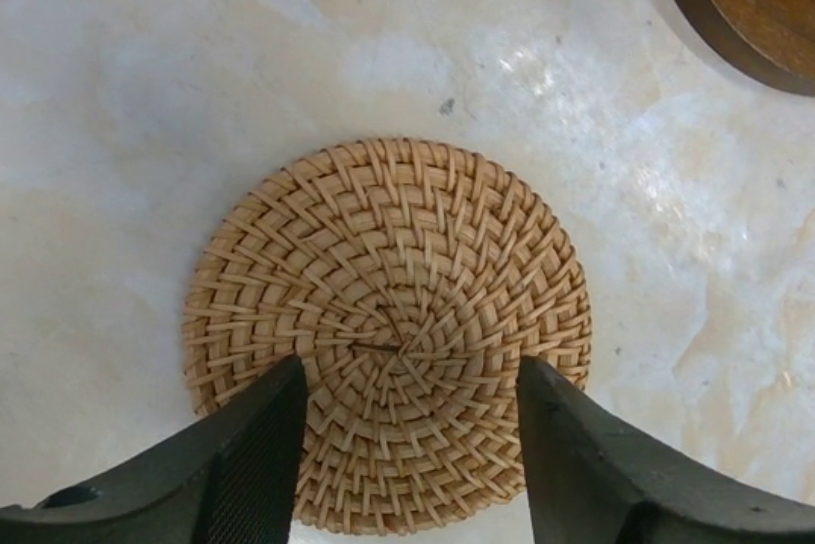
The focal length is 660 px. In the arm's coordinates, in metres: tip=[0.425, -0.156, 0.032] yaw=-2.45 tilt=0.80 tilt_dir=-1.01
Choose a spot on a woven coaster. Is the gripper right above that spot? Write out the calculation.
Woven coaster: pixel (390, 267)
Spot straight below the gripper: (408, 369)
Error right in the image ≈ -0.005 m
Error up in the image ≈ 0.024 m
Image right, in the arm's axes = (cos(yaw), sin(yaw)) = (cos(-2.45), sin(-2.45)) = (-0.770, -0.638)
Image up, in the arm's axes = (-sin(yaw), cos(yaw)) = (0.638, -0.770)
Move = error right × image right + error up × image up = -0.005 × (-0.770, -0.638) + 0.024 × (0.638, -0.770) = (0.019, -0.015) m
Target = tip + move = (0.425, -0.156) + (0.019, -0.015) = (0.444, -0.171) m
Distance to move = √(0.019² + (-0.015)²) = 0.024 m
Lined up (within 0.02 m)? 0.024 ≥ 0.02, so no
